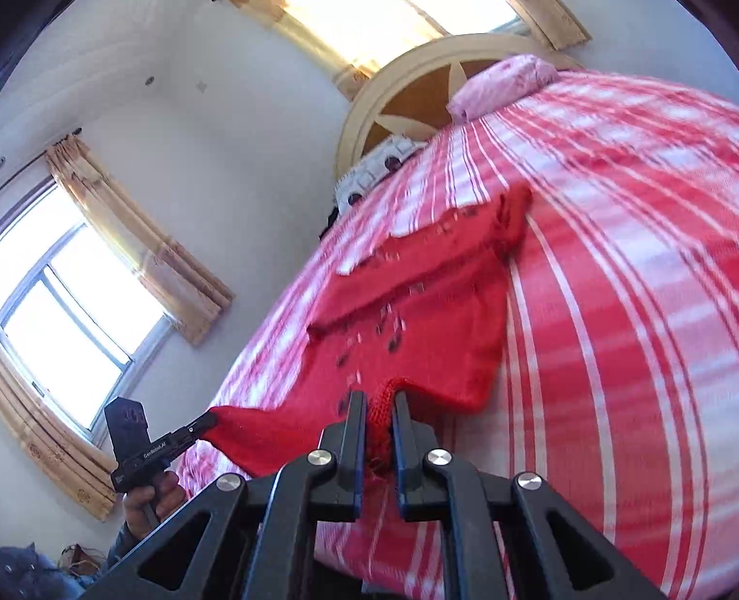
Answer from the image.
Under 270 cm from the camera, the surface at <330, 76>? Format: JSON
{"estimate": true}
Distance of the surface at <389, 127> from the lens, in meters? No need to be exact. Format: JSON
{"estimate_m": 1.67}
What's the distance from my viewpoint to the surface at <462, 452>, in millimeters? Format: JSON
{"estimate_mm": 178}
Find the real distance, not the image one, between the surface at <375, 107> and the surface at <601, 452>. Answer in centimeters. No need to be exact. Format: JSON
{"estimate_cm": 199}
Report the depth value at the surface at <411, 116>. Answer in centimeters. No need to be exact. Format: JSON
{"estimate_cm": 157}
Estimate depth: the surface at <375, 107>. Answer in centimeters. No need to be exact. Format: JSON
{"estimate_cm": 160}
